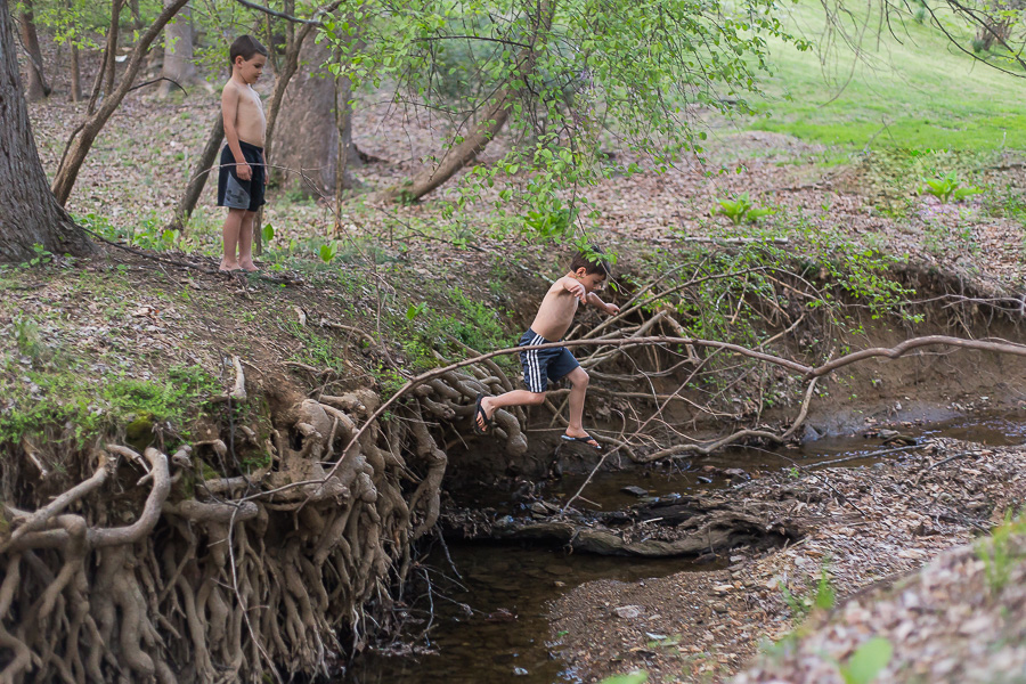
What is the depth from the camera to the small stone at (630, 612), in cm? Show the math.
Edge pixels: (612, 612), (643, 612)
Actual size across the line of sight ≈ 20.4 cm
Size in the image = 643 − 612 = 31 px
Focal length ≈ 770 px
Distance = focal length × actual size ÷ size in the image = 770 × 20.4 ÷ 31 = 506.7 cm
